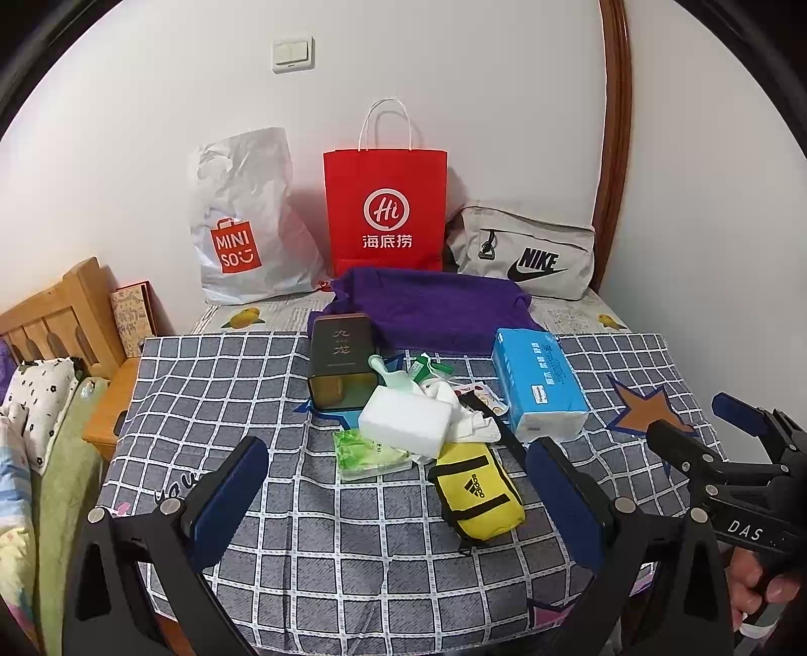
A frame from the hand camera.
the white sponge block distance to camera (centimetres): 28.2
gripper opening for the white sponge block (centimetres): 5.4
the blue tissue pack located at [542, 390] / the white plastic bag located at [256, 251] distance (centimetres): 48.8
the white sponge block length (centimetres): 8.0
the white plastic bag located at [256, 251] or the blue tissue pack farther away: white plastic bag
